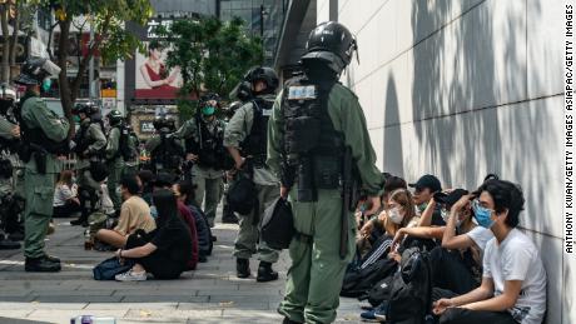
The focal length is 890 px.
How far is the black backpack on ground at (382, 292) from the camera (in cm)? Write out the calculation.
Opposite edges: (367, 300), (394, 274)
Actual size ≈ 29.8 cm
Size in the image = √((394 − 367)² + (300 − 274)²) = 37 px
Distance from the camera = focal length × actual size ÷ size in the image = 890 × 29.8 ÷ 37 = 716.8 cm
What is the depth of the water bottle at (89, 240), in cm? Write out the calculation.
Opposite edges: (88, 228), (88, 250)
Actual size ≈ 28.1 cm
Size in the image = 250 − 228 = 22 px
Distance from the camera = focal length × actual size ÷ size in the image = 890 × 28.1 ÷ 22 = 1136.8 cm
